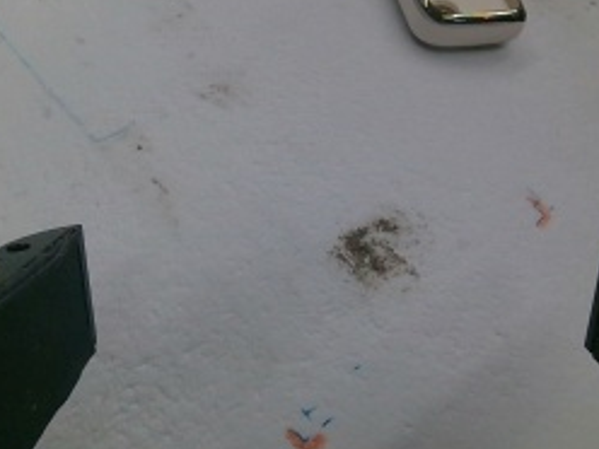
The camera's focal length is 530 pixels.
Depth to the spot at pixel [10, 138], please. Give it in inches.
approx. 6.1 in
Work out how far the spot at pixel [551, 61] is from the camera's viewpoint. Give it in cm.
approx. 20.1 cm
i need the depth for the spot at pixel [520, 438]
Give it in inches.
approx. 5.0 in
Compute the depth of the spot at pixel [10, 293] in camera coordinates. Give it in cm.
approx. 6.6 cm
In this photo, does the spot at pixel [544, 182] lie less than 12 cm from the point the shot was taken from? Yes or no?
no
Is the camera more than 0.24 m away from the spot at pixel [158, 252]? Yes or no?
no
